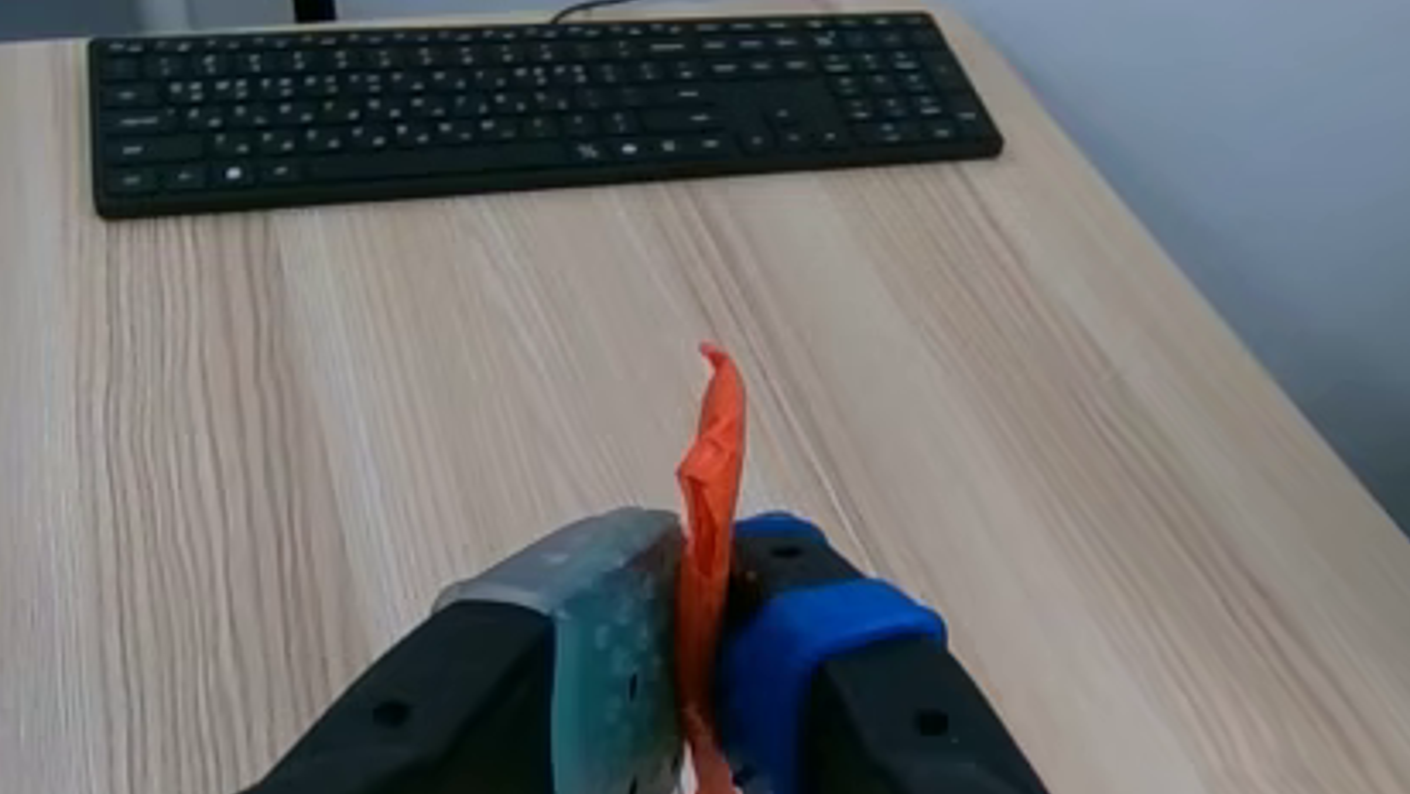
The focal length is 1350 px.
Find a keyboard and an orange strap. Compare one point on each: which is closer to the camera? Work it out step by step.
Keyboard: pixel (244, 118), depth ≈ 59.1 cm
Orange strap: pixel (693, 682), depth ≈ 12.7 cm
Compare the depths: 12.7 < 59.1
Closer to the camera: orange strap
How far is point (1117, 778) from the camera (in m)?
0.455
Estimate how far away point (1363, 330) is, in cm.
85.0
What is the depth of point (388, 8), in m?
0.921
